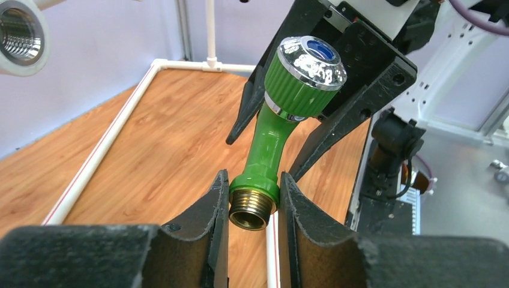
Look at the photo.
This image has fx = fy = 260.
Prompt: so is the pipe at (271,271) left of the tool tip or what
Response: No.

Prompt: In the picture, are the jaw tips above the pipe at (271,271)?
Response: Yes.

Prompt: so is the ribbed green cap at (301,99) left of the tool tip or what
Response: No.

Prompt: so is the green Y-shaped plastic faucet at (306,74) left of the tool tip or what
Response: No.

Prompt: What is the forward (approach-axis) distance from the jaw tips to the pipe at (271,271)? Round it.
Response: About 0.02 metres.

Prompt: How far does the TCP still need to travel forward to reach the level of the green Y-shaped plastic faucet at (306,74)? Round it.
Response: About 0.02 metres.

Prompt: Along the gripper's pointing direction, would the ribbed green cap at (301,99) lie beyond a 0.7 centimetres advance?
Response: Yes.

